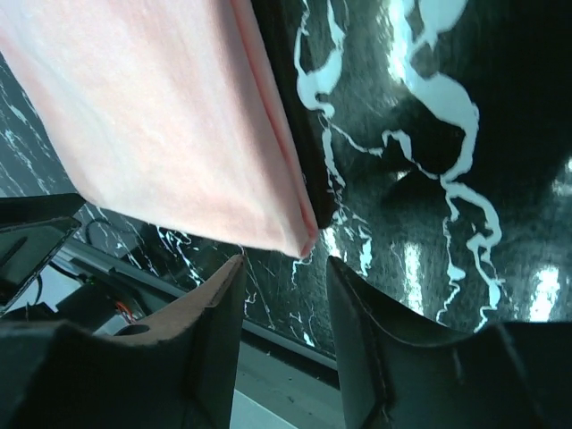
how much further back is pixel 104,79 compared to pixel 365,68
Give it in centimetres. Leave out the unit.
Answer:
5.7
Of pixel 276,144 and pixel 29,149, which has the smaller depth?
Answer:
pixel 276,144
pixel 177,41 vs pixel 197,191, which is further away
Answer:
pixel 197,191
